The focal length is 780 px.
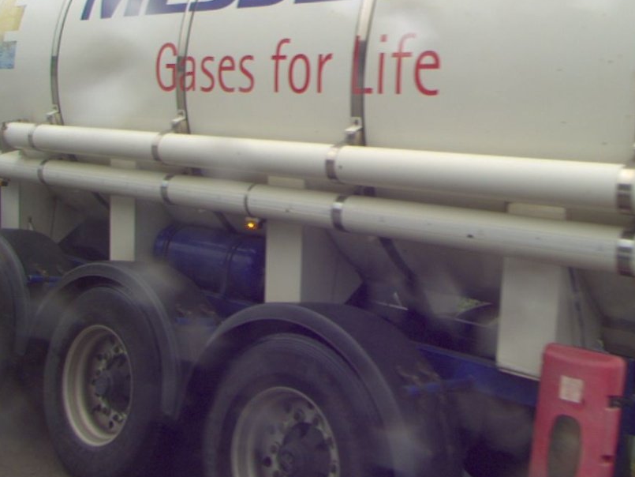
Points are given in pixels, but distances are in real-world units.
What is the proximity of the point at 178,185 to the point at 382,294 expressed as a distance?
163 cm

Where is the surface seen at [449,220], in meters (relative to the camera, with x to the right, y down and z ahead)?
(0.51, -0.07, 2.95)

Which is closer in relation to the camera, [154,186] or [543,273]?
[543,273]

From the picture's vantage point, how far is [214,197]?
382 cm

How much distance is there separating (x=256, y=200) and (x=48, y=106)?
194 centimetres

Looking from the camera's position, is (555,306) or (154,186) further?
(154,186)

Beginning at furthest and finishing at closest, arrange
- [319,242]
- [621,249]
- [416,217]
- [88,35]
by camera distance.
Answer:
[88,35] → [319,242] → [416,217] → [621,249]

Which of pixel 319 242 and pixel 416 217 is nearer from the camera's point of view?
pixel 416 217

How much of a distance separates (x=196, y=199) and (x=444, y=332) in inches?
69.8

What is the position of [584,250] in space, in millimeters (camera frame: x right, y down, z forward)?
(880, 39, 2526)

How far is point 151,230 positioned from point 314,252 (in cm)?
121

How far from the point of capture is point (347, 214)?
3.26 m

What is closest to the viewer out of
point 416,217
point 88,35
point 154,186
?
point 416,217

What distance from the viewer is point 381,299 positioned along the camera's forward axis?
5.07 meters

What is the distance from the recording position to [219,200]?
3.79 metres

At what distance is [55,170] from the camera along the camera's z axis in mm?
4727

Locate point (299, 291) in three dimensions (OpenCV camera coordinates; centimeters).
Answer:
(-8, 23, 367)

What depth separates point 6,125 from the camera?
505cm

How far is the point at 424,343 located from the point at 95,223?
3034 millimetres

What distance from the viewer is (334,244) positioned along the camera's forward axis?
361cm

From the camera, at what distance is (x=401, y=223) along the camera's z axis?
10.0ft

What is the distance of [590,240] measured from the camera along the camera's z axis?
2506 millimetres

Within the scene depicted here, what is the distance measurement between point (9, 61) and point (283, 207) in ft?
8.84
